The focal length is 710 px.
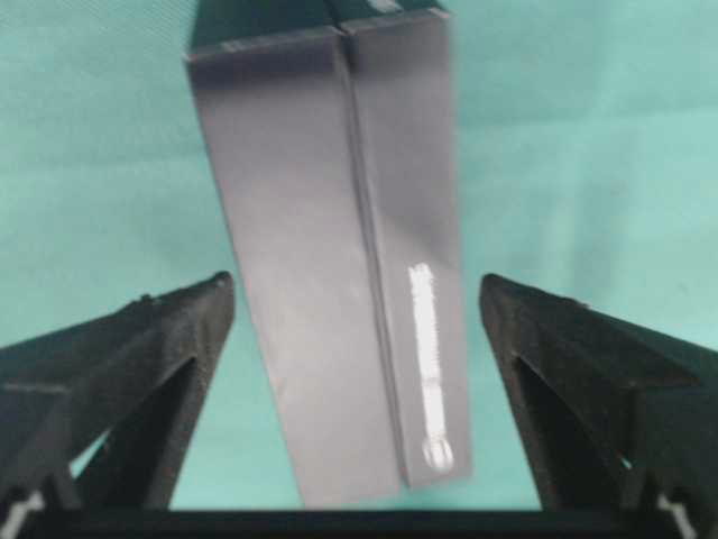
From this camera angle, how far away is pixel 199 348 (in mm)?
147

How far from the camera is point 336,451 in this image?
0.662ft

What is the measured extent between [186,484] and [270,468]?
3.9cm

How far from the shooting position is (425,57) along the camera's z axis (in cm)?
14.4

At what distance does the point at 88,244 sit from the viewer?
0.25 m

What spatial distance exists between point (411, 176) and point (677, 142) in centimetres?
15.4

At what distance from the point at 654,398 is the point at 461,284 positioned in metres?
0.09

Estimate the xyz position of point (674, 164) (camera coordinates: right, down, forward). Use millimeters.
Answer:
(124, -38, 270)

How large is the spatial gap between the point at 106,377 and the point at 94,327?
21 mm

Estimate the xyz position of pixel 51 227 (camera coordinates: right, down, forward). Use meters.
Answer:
(-0.103, -0.013, 0.248)

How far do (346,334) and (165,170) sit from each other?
0.331ft

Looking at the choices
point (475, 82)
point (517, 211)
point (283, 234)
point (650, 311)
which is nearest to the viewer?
point (283, 234)

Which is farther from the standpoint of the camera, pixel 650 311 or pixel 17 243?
pixel 650 311

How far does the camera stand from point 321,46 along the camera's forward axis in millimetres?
140

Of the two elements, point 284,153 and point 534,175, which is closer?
point 284,153

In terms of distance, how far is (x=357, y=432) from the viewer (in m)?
0.20

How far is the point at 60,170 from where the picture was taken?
0.24 m

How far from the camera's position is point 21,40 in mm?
213

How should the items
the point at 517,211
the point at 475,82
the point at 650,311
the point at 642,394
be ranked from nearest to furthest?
the point at 642,394, the point at 475,82, the point at 517,211, the point at 650,311

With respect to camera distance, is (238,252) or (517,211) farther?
(517,211)

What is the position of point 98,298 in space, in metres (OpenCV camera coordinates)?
(-0.093, 0.013, 0.267)

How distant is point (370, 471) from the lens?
20.8 centimetres

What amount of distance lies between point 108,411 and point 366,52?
8.3cm
